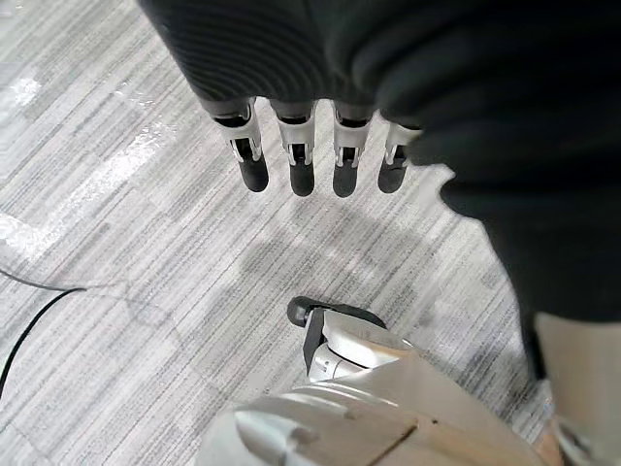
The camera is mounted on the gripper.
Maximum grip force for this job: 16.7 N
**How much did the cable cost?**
The photo doesn't show what the cable cost.

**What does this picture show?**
A robot hand with a ribbed black covering and dark-tipped metal fingers is seen above a grey striped floor, with a thin dark cable at the left.

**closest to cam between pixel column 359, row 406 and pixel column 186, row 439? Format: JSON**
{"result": "pixel column 359, row 406"}

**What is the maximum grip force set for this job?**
16.7 N

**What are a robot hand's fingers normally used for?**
Gripping and handling objects

